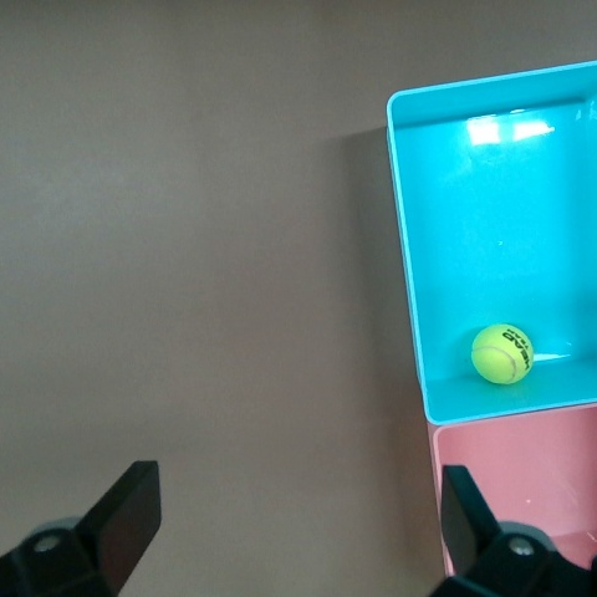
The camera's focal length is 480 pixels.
<question>Quick check: width of the yellow-green tennis ball at pixel <503, 353>?
1. 37 millimeters
2. 64 millimeters</question>
<answer>2</answer>
<question>How far off is the yellow-green tennis ball at pixel <503, 353> from whoever took this picture?
1. 1073 millimeters
2. 514 millimeters</question>
<answer>2</answer>
